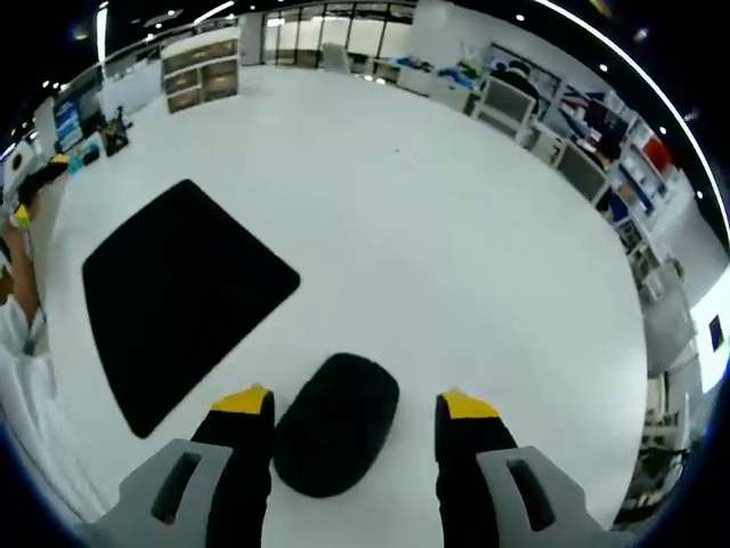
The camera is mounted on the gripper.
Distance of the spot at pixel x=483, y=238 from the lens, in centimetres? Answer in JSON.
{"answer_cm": 27}

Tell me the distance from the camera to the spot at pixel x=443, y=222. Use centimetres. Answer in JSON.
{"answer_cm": 27}

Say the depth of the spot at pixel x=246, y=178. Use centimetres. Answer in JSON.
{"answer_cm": 27}

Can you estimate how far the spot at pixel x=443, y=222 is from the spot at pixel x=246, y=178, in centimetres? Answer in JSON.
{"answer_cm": 25}

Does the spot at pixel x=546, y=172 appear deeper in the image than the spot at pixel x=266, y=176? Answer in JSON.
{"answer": true}

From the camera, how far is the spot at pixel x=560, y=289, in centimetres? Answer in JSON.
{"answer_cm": 25}

